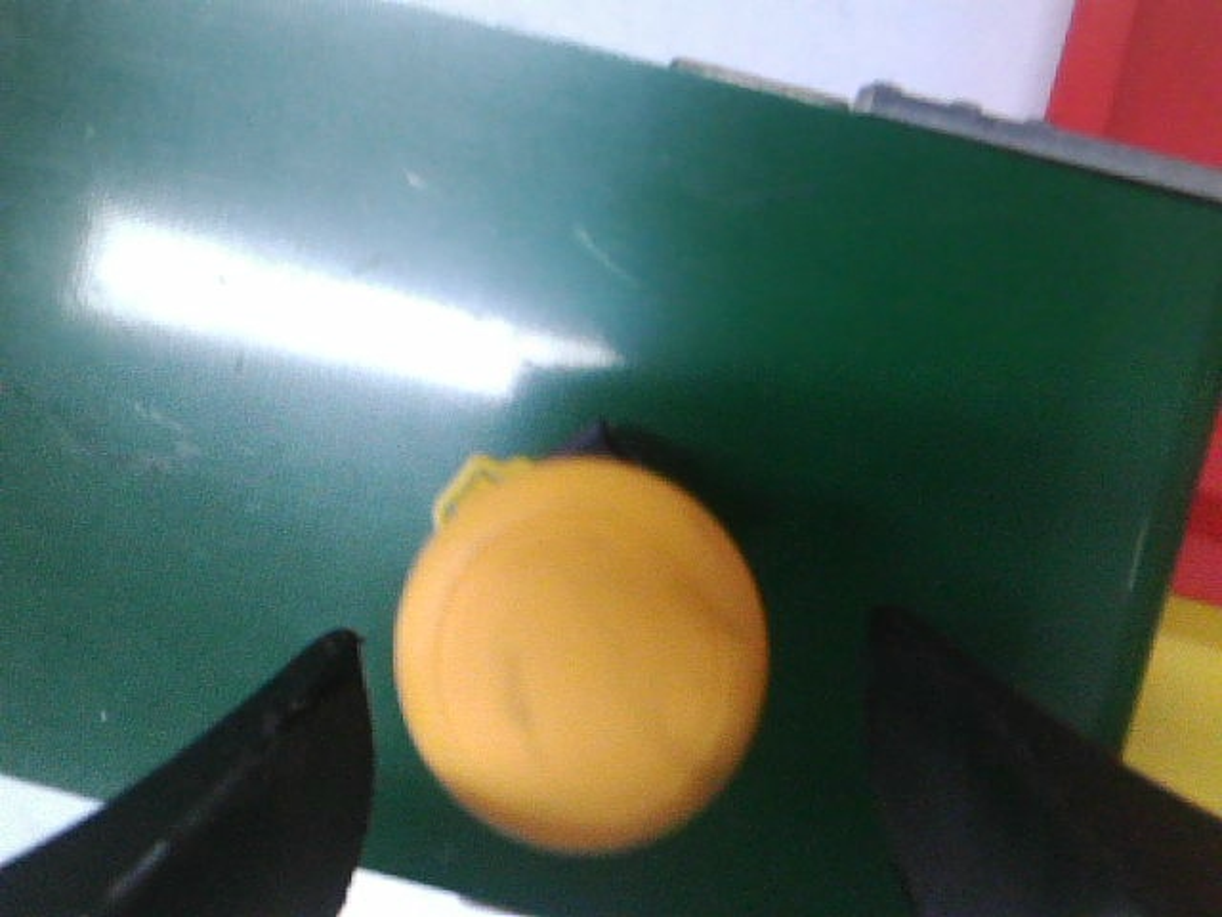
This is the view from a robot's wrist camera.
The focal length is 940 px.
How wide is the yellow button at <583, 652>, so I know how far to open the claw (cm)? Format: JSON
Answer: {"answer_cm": 4.1}
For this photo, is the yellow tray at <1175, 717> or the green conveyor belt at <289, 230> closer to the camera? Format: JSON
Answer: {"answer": "green conveyor belt"}
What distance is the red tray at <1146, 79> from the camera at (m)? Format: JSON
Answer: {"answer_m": 0.229}
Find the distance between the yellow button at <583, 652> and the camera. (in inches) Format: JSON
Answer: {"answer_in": 3.7}
